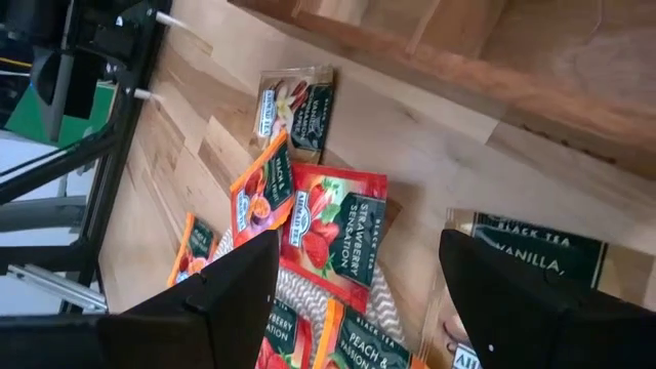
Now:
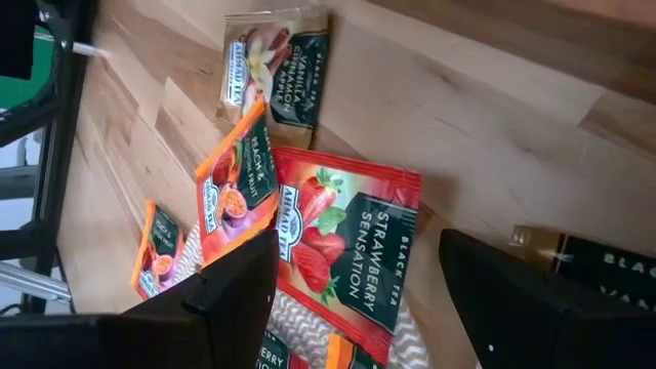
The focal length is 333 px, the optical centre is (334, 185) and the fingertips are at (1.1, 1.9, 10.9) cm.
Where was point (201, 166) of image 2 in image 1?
[235, 183]
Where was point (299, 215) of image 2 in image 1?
[308, 212]
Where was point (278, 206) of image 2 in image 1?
[293, 206]
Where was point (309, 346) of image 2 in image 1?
[312, 314]
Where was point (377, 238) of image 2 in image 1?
[360, 222]
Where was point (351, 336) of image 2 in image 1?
[343, 299]
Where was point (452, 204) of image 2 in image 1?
[411, 197]
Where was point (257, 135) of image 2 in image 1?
[280, 157]
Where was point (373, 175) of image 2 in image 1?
[359, 180]
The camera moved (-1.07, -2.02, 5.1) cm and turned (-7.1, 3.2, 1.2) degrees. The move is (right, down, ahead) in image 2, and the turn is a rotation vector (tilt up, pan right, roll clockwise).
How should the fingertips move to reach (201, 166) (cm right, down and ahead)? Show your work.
Same point in image 1: (235, 183)
Lens distortion: small
Without the rotation = (235, 183) rotated by (7.1, -3.2, -1.2) degrees = (213, 143)
Shift in y = 143 − 166 = -23 px
Pixels from centre = 143 − 185 = -42 px
Depth = (focal length × move down − pixels from centre × move ahead) / shift = (333 × (-2.02) − (-42) × 5.1) / (-23) = (-672.66 − (-214.2)) / (-23) = -458.46 / (-23) = 19.9 cm
Right of the camera = (x − centre x) × depth / focal length = (201 − 334) × 19.9 / 333 = -7.9 cm
Down from the camera = (y − centre y) × depth / focal length = (166 − 185) × 19.9 / 333 = -1.1 cm
From the fingertips = (right, down, depth) − fingertips = (-7.9, -1.1, 19.9) − (1.1, 1.9, 10.9) = (-9.0, -3.0, 9.0) cm
Is that point where the fingertips would close? no
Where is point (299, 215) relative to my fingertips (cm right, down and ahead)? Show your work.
Same point in image 1: (308, 212)
Lens distortion: small
Without the rotation = (308, 212) rotated by (7.1, -3.2, -1.2) degrees = (289, 171)
Shift in y = 171 − 215 = -44 px
Pixels from centre = 171 − 185 = -14 px
Depth = (focal length × move down − pixels from centre × move ahead) / shift = (333 × (-2.02) − (-14) × 5.1) / (-44) = (-672.66 − (-71.4)) / (-44) = -601.26 / (-44) = 13.7 cm
Right of the camera = (x − centre x) × depth / focal length = (299 − 334) × 13.7 / 333 = -1.4 cm
Down from the camera = (y − centre y) × depth / focal length = (215 − 185) × 13.7 / 333 = 1.2 cm
From the fingertips = (right, down, depth) − fingertips = (-1.4, 1.2, 13.7) − (1.1, 1.9, 10.9) = (-2.5, -0.7, 2.8) cm
Is that point where the fingertips would close? no
